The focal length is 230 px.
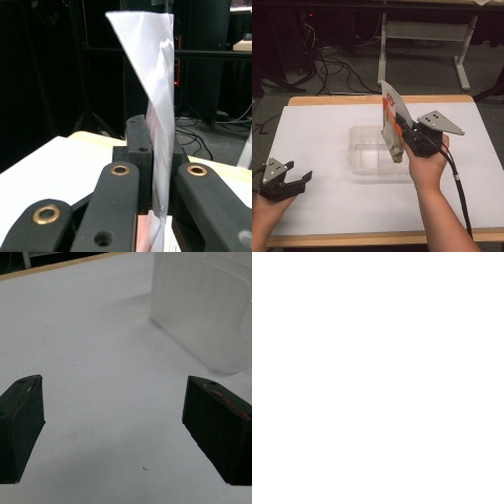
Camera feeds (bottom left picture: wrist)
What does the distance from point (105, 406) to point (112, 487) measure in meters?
0.069

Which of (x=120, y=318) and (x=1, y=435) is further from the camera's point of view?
(x=120, y=318)

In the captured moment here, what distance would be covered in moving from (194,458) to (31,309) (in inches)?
10.31

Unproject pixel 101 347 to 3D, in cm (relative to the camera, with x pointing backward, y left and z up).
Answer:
(-25.5, 2.8, 3.5)

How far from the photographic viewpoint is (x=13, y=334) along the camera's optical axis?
10.07 inches

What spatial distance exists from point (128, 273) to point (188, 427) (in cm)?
33.9

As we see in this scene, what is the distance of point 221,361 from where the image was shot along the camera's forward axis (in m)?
0.234

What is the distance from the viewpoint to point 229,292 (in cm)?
19.3

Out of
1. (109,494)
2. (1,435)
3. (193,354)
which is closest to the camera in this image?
(1,435)

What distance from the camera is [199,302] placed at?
0.725 feet

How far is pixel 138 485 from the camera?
0.527ft

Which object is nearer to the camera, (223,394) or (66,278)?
(223,394)

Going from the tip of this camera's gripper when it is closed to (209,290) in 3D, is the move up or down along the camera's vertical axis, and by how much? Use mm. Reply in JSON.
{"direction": "up", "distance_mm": 83}

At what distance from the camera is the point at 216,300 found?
20.5 centimetres

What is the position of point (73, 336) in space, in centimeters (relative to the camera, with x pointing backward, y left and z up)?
(-26.4, 6.2, 4.9)

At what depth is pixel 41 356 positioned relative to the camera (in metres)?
0.236

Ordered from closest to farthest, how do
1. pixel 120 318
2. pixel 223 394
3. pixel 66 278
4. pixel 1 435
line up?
pixel 1 435 → pixel 223 394 → pixel 120 318 → pixel 66 278

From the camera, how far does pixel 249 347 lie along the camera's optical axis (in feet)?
0.691

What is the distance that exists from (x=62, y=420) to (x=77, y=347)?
95 millimetres

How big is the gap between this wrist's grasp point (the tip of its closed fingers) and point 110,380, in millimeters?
110

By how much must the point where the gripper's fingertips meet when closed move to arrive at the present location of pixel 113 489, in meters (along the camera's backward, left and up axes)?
(-0.043, 0.001, -0.069)

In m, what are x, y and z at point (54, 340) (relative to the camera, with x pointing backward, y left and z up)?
(-0.255, 0.083, 0.043)

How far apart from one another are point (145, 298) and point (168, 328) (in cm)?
8.3

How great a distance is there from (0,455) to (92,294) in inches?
11.89

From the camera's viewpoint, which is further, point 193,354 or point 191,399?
point 193,354

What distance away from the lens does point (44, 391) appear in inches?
8.12

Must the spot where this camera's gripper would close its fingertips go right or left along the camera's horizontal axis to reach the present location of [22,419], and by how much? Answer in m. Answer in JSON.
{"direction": "left", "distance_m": 0.028}
